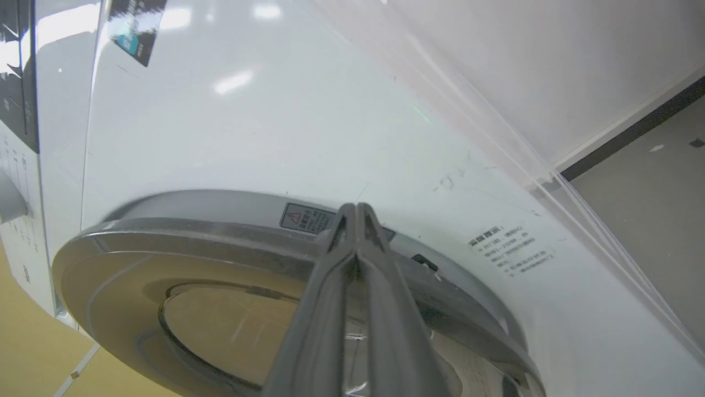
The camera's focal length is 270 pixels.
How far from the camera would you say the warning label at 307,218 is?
165 millimetres.
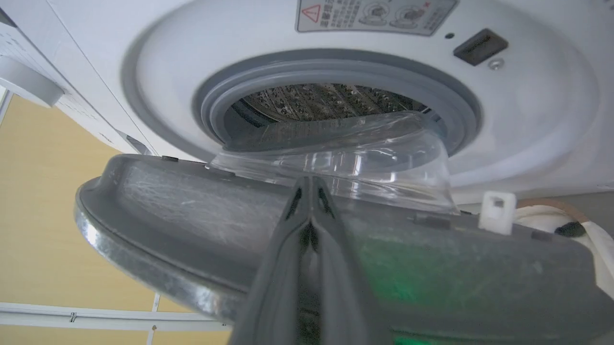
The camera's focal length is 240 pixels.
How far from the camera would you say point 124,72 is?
189 millimetres.
